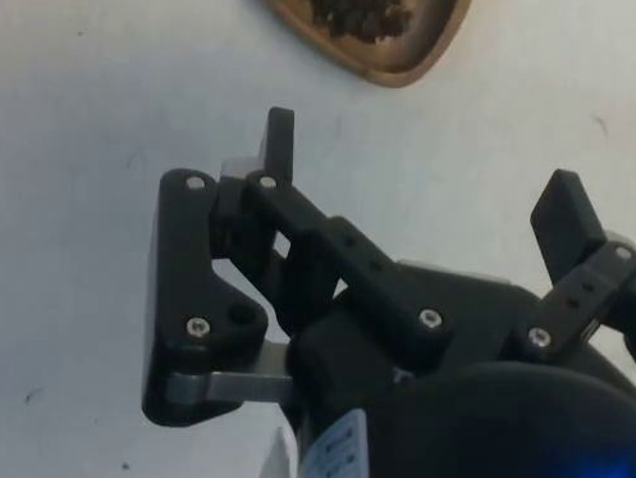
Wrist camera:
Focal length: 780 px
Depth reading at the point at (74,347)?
45.8 cm
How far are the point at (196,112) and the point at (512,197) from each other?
16.7 cm
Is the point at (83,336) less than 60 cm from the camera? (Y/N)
Y
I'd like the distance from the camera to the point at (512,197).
40.6 cm
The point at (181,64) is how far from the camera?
36.2 cm
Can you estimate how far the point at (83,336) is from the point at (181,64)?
18.0 cm
